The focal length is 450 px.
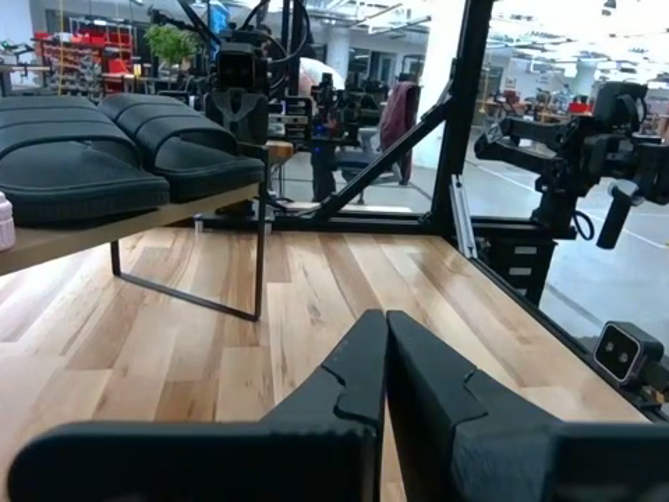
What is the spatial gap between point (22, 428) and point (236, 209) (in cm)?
47.1

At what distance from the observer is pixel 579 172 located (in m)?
0.818

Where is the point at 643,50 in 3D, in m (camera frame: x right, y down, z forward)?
(3.062, -1.986, 4.339)

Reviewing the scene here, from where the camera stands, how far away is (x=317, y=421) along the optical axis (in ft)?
0.188

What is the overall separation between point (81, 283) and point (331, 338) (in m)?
0.295

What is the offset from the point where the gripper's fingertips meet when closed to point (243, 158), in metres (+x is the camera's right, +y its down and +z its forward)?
(-0.087, -0.094, 0.257)

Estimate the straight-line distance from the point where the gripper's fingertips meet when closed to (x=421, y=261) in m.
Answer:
0.591

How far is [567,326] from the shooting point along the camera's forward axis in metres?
2.519

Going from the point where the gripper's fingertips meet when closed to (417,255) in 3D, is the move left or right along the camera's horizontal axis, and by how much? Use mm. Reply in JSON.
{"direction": "right", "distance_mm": 116}

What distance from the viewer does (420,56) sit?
12.921 feet

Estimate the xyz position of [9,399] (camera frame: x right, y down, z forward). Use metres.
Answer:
(-0.240, 0.110, 0.338)

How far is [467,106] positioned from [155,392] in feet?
2.069

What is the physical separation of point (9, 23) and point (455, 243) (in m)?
5.679

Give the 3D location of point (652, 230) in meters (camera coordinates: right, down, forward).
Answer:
(3.203, -0.203, 4.389)

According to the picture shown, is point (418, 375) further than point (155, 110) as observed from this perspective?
No

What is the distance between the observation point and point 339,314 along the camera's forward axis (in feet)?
1.663

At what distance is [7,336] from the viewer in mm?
413

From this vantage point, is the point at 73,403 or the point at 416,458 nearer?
the point at 416,458

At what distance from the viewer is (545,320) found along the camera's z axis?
53.1 cm

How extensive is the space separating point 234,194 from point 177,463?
342mm

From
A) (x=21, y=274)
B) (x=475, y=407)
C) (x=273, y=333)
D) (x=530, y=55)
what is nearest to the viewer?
(x=475, y=407)

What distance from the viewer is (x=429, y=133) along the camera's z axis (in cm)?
74.4

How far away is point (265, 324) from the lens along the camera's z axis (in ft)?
1.554

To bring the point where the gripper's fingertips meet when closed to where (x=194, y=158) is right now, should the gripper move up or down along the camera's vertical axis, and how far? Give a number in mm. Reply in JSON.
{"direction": "up", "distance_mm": 89}

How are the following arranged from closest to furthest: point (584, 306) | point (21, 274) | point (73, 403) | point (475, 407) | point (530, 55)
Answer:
point (475, 407) < point (73, 403) < point (21, 274) < point (584, 306) < point (530, 55)

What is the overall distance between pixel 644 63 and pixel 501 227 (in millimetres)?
4868

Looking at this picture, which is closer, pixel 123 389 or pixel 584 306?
pixel 123 389
